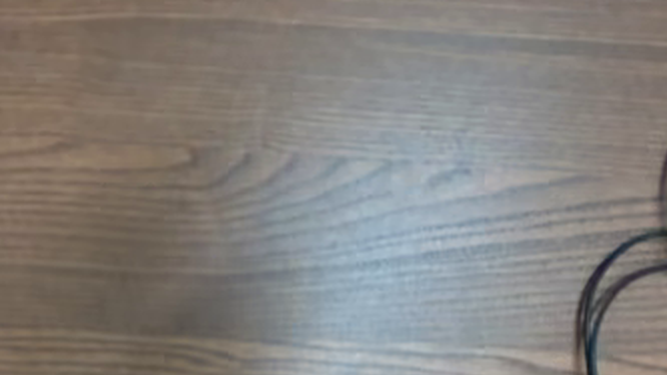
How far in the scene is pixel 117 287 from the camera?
16.17 inches

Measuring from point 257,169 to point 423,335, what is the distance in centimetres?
15.5

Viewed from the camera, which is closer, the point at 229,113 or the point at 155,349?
the point at 155,349

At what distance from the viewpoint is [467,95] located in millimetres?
453

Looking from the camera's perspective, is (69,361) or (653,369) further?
(653,369)

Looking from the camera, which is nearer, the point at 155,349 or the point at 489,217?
the point at 155,349

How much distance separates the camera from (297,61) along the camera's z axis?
17.49 inches

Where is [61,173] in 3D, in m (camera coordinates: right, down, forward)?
(-0.178, -0.009, 0.417)

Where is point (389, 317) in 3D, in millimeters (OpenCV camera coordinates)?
(36, 86, 427)

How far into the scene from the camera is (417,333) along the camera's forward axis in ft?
1.404

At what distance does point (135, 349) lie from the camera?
407 mm

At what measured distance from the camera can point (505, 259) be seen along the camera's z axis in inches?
17.36

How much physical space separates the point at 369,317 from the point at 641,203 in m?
0.203

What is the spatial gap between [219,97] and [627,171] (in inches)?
11.11

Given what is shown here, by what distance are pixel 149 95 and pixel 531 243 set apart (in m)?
0.274

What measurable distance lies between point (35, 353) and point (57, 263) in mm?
59

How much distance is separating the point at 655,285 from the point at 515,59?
18.1 centimetres

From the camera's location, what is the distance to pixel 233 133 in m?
0.433

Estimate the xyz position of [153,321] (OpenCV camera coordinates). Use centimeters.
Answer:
(-11.7, 8.7, 41.0)

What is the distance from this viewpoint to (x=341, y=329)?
42.3 centimetres

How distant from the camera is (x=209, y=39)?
44.0 centimetres
